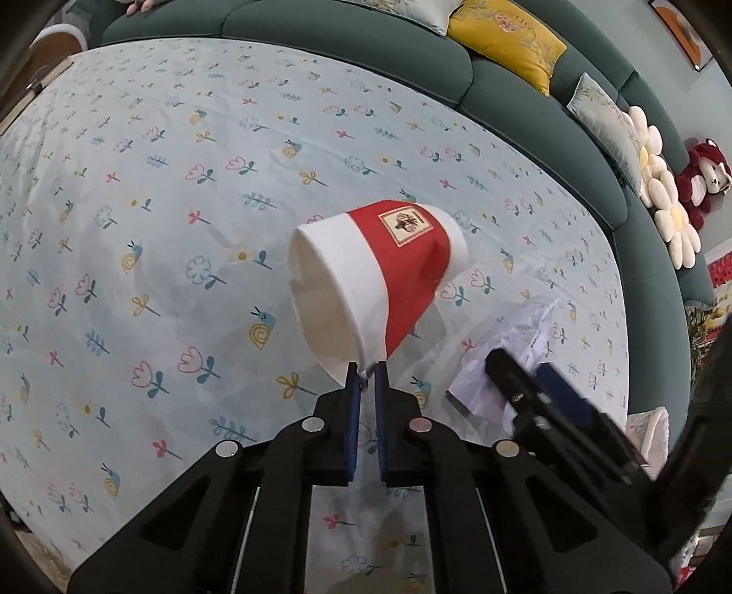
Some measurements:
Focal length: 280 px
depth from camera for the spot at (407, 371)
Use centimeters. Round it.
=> 16cm
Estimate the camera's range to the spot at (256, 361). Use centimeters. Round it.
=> 13cm
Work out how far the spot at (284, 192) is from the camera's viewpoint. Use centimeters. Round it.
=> 17cm
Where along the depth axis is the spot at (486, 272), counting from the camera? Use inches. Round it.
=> 8in
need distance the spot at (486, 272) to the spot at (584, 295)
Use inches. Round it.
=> 6in
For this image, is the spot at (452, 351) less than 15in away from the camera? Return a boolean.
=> True
